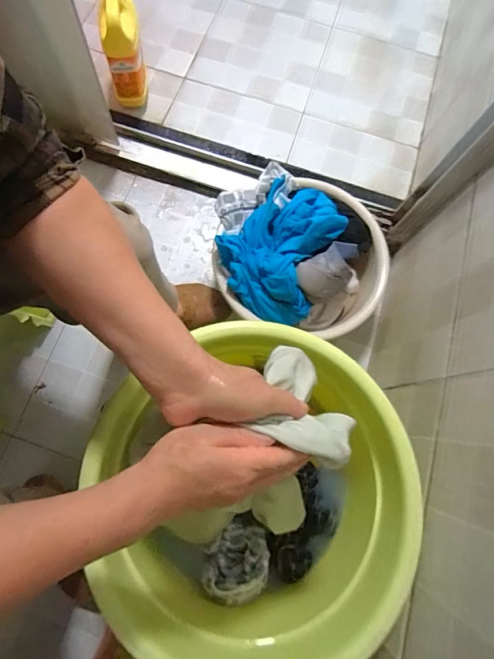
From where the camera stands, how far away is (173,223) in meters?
0.847

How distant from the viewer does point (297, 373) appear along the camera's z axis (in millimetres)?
388

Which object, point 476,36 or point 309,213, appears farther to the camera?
point 476,36

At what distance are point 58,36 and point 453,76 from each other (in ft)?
2.698

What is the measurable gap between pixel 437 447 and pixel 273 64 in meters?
0.915

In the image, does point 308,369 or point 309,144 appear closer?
point 308,369

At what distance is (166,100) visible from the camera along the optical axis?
893 mm

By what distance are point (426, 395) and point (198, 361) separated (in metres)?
0.377

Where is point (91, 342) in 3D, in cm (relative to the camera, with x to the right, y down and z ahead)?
(-30.8, 1.9, 77.5)

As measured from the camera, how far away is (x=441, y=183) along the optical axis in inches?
26.37

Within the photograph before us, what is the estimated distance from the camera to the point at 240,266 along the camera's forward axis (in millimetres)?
672

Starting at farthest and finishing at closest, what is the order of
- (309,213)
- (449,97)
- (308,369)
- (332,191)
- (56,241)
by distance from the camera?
(449,97)
(332,191)
(309,213)
(308,369)
(56,241)

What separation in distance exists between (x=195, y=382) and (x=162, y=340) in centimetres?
4.2

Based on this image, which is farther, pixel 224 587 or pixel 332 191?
pixel 332 191

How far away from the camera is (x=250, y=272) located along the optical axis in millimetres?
685

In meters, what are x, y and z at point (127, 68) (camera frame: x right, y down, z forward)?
(-0.249, -0.545, 0.759)

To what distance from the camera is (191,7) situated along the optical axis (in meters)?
0.932

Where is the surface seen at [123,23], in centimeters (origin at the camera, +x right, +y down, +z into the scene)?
(-23.6, -58.5, 68.6)

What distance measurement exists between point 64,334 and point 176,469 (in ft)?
1.874

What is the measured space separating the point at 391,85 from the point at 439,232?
0.522 meters

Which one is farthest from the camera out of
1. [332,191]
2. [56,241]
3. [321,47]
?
[321,47]

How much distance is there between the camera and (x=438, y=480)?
1.566 ft

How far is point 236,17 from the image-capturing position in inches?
36.65
